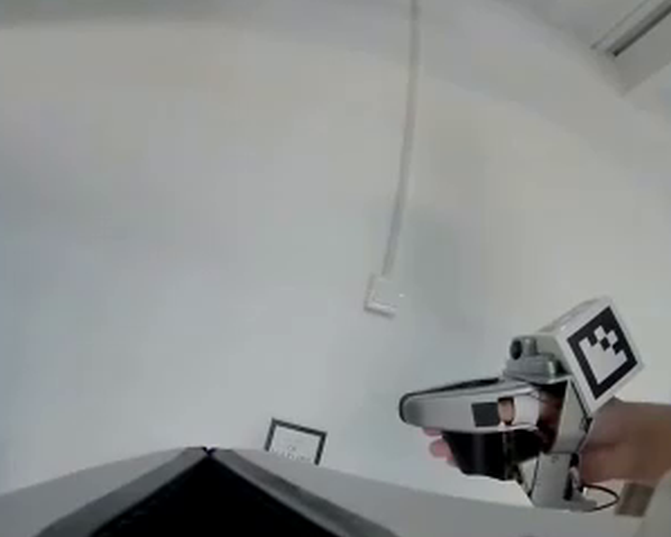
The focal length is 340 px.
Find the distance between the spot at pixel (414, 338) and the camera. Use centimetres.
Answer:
The distance between the lens and the spot at pixel (414, 338) is 96.3 centimetres.
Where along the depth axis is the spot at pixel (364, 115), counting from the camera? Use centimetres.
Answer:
The camera is separated from the spot at pixel (364, 115) by 101.5 centimetres.
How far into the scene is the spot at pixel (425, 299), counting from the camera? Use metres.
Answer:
The depth of the spot at pixel (425, 299) is 0.983 metres.
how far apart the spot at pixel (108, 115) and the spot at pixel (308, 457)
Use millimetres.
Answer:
Measured in 3D, the distance from the spot at pixel (108, 115) to the spot at pixel (308, 457) is 1176 millimetres.
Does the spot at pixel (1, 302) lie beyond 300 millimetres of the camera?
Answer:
yes
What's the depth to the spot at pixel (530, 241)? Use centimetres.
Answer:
From the viewpoint of this photo, the spot at pixel (530, 241) is 108.7 centimetres away.
